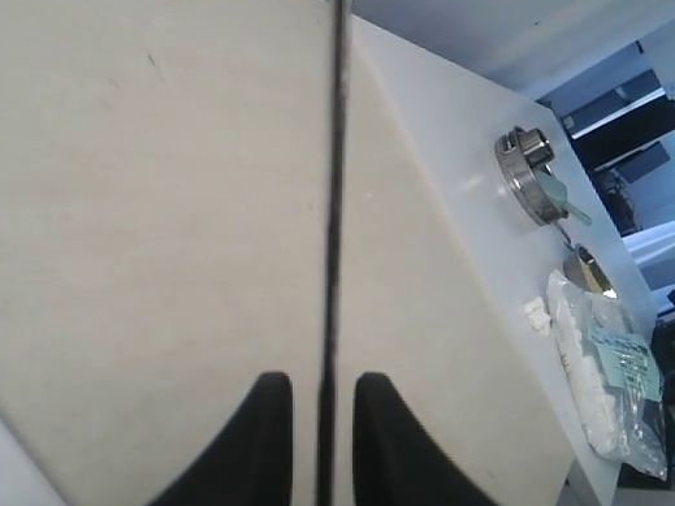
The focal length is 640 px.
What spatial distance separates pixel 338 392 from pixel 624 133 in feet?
16.787

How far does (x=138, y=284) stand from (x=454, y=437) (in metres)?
0.350

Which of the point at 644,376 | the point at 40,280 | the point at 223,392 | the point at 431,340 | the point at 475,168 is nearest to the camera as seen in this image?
the point at 40,280

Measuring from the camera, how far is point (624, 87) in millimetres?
4952

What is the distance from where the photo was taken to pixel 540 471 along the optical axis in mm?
718

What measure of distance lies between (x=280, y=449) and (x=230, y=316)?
340mm

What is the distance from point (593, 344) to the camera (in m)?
0.953

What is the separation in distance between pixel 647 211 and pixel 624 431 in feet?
16.194

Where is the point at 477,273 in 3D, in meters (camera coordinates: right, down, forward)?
(0.185, 0.027, 0.853)

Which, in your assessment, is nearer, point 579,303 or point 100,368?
point 100,368

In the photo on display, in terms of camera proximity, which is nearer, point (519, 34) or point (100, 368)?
point (100, 368)

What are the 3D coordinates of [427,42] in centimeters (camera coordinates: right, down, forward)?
(19.4, -45.7, 139.6)

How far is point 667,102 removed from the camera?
190.43 inches

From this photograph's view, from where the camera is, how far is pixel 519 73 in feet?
6.073

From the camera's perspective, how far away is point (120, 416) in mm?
325

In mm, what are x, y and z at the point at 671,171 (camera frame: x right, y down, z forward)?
(2658, -654, 5220)

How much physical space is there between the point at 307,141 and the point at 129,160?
0.862 ft

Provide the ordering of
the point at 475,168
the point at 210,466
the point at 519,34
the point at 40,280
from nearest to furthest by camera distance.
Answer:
1. the point at 210,466
2. the point at 40,280
3. the point at 475,168
4. the point at 519,34

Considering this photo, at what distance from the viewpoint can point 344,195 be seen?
65.7 centimetres

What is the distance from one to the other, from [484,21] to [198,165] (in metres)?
1.141

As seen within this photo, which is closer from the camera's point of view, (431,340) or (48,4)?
(48,4)

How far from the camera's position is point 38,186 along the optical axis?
0.351 m

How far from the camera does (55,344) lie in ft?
1.030
